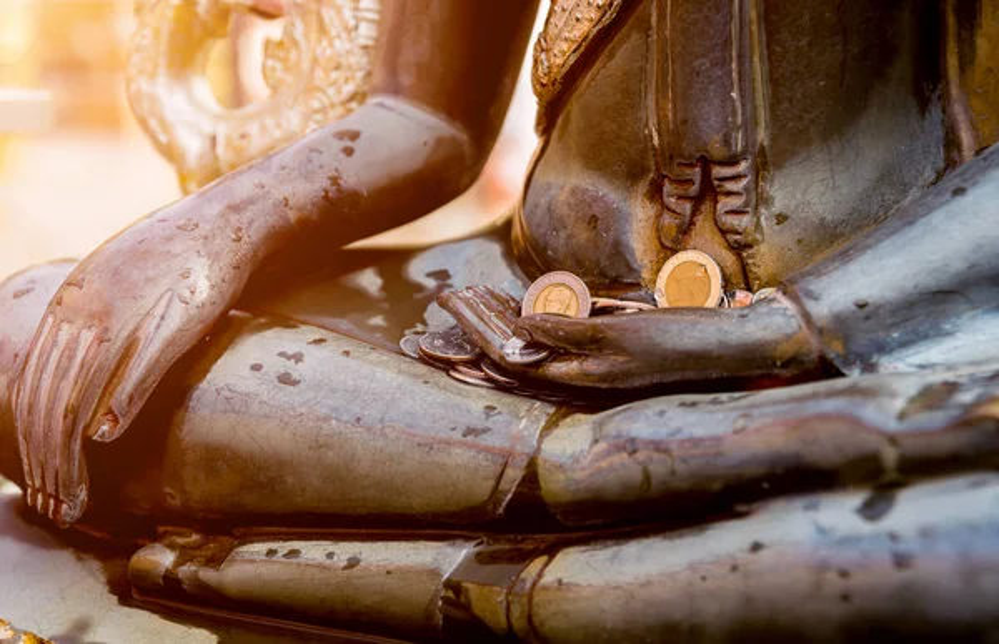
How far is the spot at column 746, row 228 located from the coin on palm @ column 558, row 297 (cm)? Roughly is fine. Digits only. 8
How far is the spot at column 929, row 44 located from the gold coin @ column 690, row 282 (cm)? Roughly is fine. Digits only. 14
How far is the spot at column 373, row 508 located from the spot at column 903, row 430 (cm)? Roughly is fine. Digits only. 21
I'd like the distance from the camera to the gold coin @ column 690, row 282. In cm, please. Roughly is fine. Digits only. 77
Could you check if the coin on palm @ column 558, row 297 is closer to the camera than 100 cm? Yes.
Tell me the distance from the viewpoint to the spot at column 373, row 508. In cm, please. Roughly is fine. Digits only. 73
